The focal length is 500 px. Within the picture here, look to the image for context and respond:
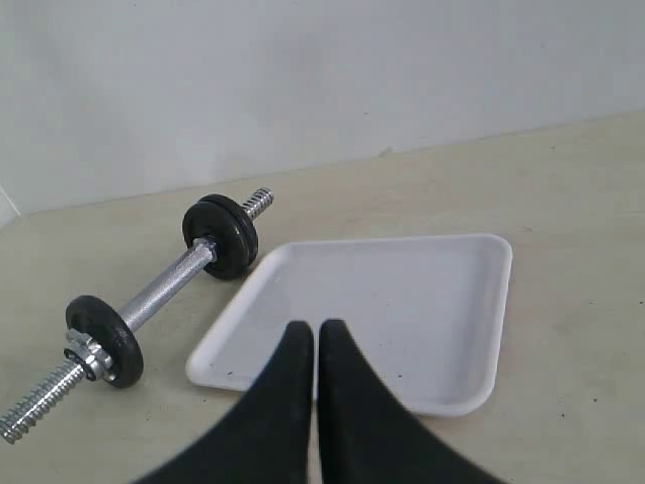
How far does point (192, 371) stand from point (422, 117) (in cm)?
42.2

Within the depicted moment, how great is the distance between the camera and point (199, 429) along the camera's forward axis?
39.0 centimetres

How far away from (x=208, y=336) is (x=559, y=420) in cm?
30.0

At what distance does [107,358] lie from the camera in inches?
16.73

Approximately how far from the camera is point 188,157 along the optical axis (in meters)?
0.82

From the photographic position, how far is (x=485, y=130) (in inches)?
24.89

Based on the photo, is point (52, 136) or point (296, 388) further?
point (52, 136)

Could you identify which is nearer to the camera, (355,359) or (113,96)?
(355,359)

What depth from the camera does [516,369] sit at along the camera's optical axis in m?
0.34

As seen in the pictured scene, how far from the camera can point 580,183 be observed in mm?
486

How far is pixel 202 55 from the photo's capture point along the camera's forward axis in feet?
2.27

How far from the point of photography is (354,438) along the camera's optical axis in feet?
0.23

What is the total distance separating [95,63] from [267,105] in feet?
0.93

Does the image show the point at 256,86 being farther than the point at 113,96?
No

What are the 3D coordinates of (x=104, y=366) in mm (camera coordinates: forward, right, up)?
(426, -183, -104)

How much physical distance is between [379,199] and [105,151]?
1.745 feet

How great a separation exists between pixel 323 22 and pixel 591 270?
42.2 cm

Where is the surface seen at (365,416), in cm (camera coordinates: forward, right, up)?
(7.8, 0.6, -2.7)

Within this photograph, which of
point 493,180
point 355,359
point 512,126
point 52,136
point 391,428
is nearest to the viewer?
point 391,428

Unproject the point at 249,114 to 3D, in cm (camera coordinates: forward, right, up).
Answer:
(72.9, -10.7, 18.7)

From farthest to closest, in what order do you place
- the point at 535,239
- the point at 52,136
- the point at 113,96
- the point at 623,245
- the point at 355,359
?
the point at 52,136
the point at 113,96
the point at 535,239
the point at 623,245
the point at 355,359

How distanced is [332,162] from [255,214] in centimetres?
20.1

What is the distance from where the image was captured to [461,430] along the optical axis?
0.31 metres
